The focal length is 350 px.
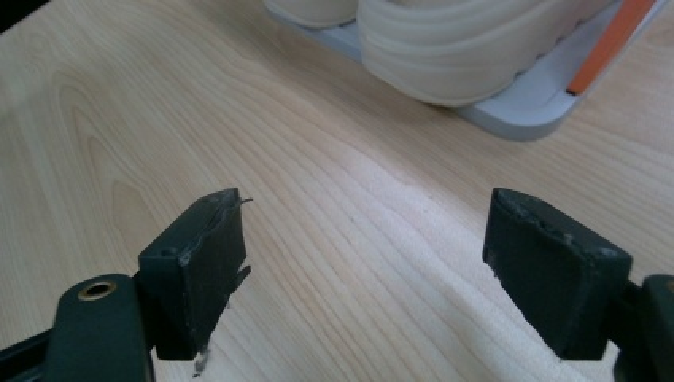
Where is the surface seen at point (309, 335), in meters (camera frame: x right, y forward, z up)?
(-0.012, 0.157, -0.066)

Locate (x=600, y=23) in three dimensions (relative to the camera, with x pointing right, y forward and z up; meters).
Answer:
(0.142, 0.184, 0.090)

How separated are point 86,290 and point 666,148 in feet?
0.724

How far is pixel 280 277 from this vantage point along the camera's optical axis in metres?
0.173

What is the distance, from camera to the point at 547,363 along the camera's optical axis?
0.428ft

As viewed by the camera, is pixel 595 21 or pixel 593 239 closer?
pixel 593 239

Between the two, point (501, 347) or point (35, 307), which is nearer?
point (501, 347)

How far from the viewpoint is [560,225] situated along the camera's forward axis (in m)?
0.074

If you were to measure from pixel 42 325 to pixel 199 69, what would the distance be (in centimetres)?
19.6

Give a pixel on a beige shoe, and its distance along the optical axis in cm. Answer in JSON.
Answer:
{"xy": [468, 40], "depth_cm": 14.6}

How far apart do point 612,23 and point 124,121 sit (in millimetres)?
302

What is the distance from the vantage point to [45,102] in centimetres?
30.1

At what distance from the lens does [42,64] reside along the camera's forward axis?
332mm

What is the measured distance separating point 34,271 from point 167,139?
0.115 meters

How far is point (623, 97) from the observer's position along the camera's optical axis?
173mm

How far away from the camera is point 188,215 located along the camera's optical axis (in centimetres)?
8.2

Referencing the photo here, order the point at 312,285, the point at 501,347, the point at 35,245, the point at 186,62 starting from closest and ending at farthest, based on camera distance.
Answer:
1. the point at 501,347
2. the point at 312,285
3. the point at 35,245
4. the point at 186,62

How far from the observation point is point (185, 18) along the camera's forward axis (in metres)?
0.309
